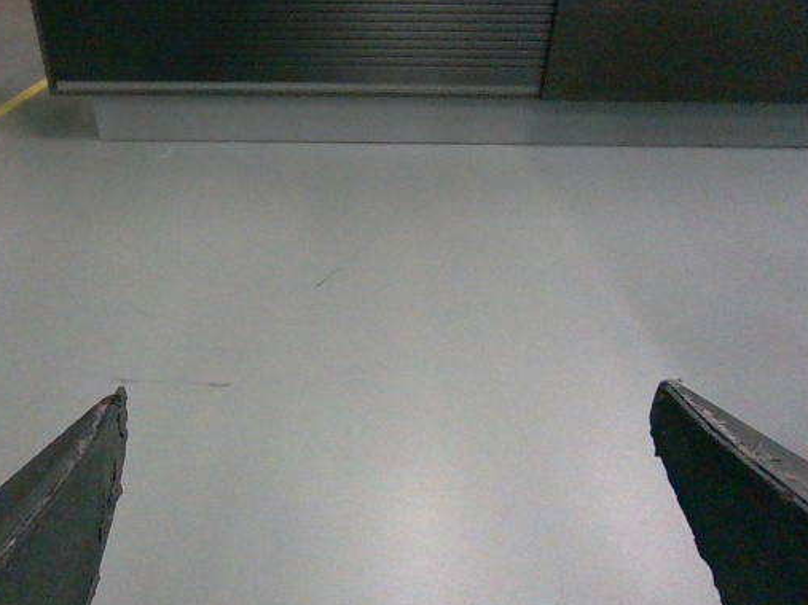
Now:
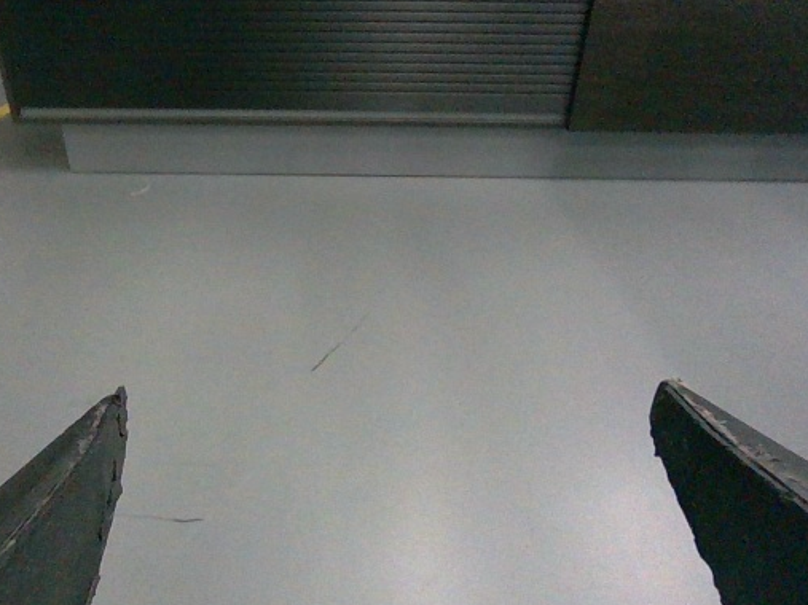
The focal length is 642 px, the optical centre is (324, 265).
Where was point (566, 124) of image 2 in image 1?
[540, 95]
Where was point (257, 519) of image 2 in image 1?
[277, 392]
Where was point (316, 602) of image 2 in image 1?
[325, 445]
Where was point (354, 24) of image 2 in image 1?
[353, 6]
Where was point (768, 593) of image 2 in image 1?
on the gripper
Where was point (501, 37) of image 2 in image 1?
[482, 17]
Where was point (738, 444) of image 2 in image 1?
on the gripper
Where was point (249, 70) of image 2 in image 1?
[260, 47]
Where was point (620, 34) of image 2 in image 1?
[587, 13]
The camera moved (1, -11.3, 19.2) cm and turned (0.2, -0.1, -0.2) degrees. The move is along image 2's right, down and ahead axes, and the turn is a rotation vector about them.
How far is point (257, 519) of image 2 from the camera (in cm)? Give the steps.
Same point in image 1: (277, 392)
Lens distortion: small
With the camera's turn undone = (277, 392) rotated by (-0.2, 0.1, 0.2) degrees = (278, 394)
Disparity in y = 394 − 519 = -125 px
Pixels from centre = 394 − 265 = 129 px
Depth = (focal length × move down − pixels from centre × move ahead) ÷ disparity = (642 × (-11.3) − 129 × 19.2) ÷ (-125) = (-7254.6 − 2476.8) ÷ (-125) = -9731.4 ÷ (-125) = 77.9 cm
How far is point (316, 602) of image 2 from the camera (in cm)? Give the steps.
Same point in image 1: (325, 445)
Lens distortion: small
With the camera's turn undone = (325, 445) rotated by (-0.2, 0.1, 0.2) degrees = (325, 447)
Disparity in y = 447 − 602 = -155 px
Pixels from centre = 447 − 265 = 182 px
Depth = (focal length × move down − pixels from centre × move ahead) ÷ disparity = (642 × (-11.3) − 182 × 19.2) ÷ (-155) = (-7254.6 − 3494.4) ÷ (-155) = -10749 ÷ (-155) = 69.3 cm
